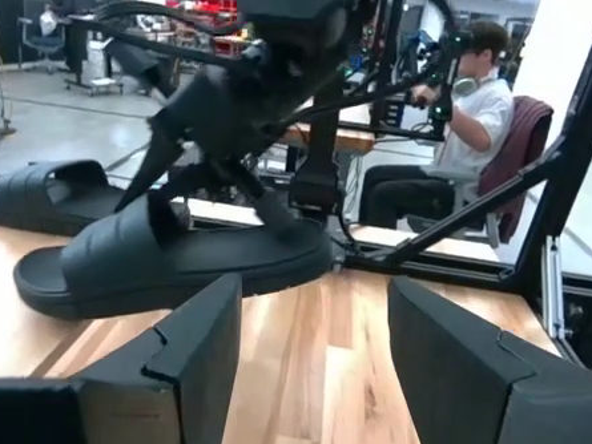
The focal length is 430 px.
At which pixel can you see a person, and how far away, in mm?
(472, 107), 1914 mm

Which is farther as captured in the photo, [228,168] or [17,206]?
[17,206]

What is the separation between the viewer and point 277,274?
30.0 cm

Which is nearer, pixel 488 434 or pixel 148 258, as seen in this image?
pixel 488 434

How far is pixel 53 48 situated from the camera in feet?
15.577

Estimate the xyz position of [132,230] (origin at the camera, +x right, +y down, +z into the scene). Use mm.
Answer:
(-109, 6, 284)

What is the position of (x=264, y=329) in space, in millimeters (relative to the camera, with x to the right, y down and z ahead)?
(-43, 142, 570)

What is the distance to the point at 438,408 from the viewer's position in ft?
0.261

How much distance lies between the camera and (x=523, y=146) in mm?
1831

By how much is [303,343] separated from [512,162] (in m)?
1.662

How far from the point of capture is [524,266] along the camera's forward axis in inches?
27.94

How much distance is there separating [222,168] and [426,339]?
0.840 feet

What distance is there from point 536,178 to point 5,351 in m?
0.680

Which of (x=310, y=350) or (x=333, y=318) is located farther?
(x=333, y=318)

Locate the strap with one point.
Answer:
[166,216]

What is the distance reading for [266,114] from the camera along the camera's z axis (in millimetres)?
304

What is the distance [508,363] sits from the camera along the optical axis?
64 millimetres

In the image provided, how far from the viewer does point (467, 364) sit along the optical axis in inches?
2.73

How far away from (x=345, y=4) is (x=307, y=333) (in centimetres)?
42.1
